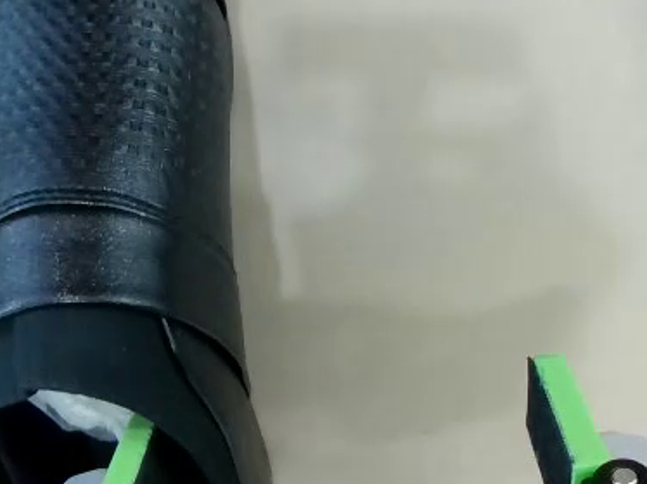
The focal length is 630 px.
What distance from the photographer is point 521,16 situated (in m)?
0.194

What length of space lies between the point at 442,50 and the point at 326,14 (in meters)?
0.040

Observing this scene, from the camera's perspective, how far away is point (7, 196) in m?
0.131

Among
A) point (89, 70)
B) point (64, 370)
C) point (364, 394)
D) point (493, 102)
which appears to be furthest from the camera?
point (364, 394)

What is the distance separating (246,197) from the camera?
20.6cm

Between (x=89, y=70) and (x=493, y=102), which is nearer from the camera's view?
(x=89, y=70)

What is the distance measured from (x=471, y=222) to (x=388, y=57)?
0.062 meters

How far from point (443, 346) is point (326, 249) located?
5.5 centimetres

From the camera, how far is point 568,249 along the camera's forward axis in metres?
0.211

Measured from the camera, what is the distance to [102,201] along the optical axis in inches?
5.18

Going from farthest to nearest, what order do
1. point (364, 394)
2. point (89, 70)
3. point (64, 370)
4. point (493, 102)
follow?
point (364, 394) → point (493, 102) → point (89, 70) → point (64, 370)

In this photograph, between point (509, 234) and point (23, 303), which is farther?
point (509, 234)

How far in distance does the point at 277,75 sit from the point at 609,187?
12.2 centimetres

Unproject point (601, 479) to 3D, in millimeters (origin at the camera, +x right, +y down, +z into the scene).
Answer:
(45, 40, 91)

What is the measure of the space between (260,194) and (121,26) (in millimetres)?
78

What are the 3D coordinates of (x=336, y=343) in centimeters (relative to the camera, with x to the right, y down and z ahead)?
(0.4, 3.5, 21.8)

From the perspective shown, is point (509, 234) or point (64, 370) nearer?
point (64, 370)

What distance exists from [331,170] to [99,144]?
0.087m

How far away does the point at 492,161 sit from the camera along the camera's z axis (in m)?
0.204

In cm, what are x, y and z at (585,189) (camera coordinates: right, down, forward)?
(9.2, -1.8, 20.7)

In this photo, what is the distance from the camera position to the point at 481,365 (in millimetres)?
220

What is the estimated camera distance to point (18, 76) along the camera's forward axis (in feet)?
0.460

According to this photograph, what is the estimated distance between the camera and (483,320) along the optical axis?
0.217m
